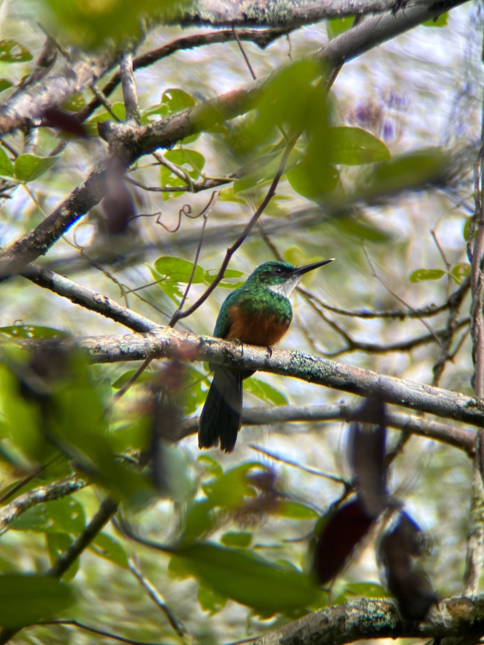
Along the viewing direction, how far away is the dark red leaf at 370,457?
58.5 cm
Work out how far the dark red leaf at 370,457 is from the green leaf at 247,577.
10.8 cm
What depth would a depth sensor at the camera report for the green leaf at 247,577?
57.4 cm
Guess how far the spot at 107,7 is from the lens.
57.4 cm
